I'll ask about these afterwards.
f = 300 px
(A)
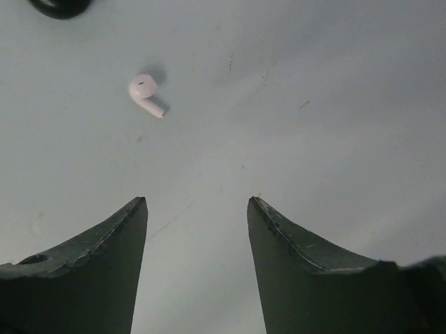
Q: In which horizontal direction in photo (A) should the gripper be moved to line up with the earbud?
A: Left.
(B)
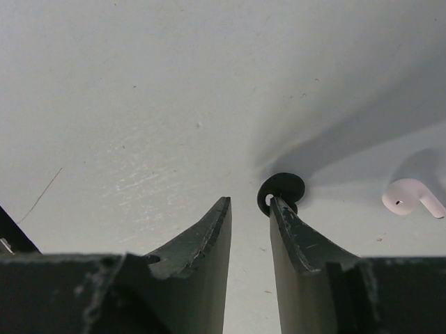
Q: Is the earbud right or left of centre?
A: Right.
